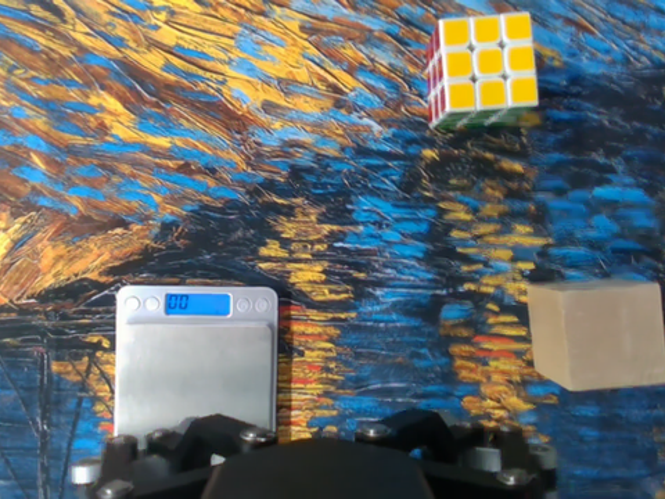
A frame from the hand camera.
Camera distance of the block seen at (x=595, y=318)?
~14 in
How far from the block seen at (x=595, y=318) is the scale seen at (x=194, y=330)?
~10 in
Verify: width of the block seen at (x=595, y=318) > 4.4 in?
no
